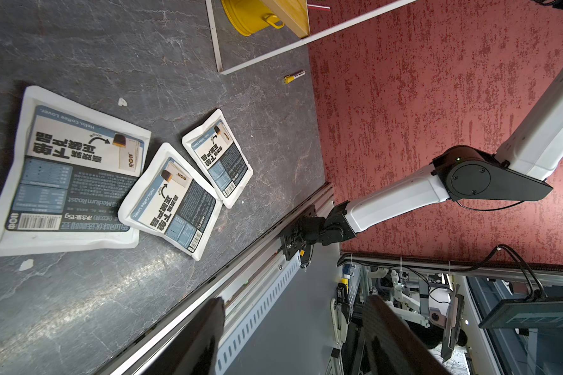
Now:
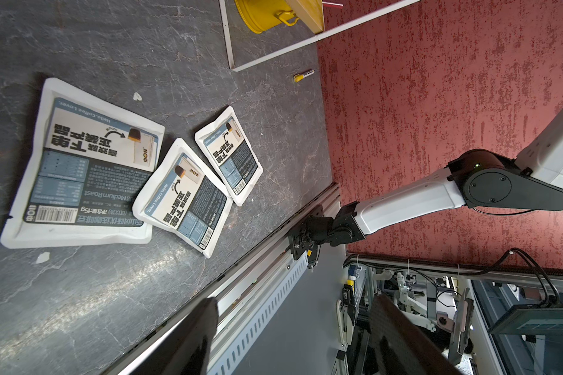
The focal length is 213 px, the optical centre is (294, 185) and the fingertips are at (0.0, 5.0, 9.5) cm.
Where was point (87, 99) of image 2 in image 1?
[69, 106]
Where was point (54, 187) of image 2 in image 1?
[37, 195]
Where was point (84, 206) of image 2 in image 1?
[68, 213]
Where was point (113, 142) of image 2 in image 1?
[97, 148]
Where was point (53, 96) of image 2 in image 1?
[34, 104]
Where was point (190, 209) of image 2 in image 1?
[178, 213]
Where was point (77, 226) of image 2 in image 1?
[61, 233]
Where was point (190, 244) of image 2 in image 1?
[178, 247]
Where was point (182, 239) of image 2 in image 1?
[170, 242]
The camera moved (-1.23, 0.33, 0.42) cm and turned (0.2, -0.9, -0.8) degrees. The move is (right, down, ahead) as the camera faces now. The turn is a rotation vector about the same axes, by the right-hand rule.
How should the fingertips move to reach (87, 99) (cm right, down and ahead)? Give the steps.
Match in image 1: (69, 106)
Lens distortion: small, but non-square pixels can throw off triangulation
Depth by eye ≈ 18.7 cm
Right of the camera ≈ -18.2 cm
Down from the camera ≈ -7.1 cm
From the fingertips = (right, down, depth) - fingertips = (-18.2, -7.1, 18.7) - (0.0, 5.0, 9.5) = (-18.2, -12.1, 9.2) cm
Between the fingers? no
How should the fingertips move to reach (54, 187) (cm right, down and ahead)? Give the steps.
Match in image 1: (37, 195)
Lens distortion: small
Corrected for the turn = (37, 195) rotated by (-0.2, 0.9, 0.8) degrees = (45, 192)
Disparity in x = 45 - 54 = -9 px, too small to triangulate
Depth by eye ≈ 16.7 cm
Right of the camera = (x - centre x) * depth / focal length = (54 - 294) * 16.7 / 213 = -18.8 cm
Down from the camera = (y - centre y) * depth / focal length = (187 - 185) * 16.7 / 213 = 0.2 cm
From the fingertips = (right, down, depth) - fingertips = (-18.8, 0.2, 16.7) - (0.0, 5.0, 9.5) = (-18.8, -4.8, 7.2) cm
Between the fingers? no
